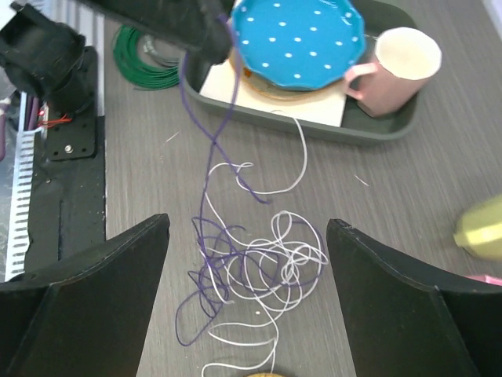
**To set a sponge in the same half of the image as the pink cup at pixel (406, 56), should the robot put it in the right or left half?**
right

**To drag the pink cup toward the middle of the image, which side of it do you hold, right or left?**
left

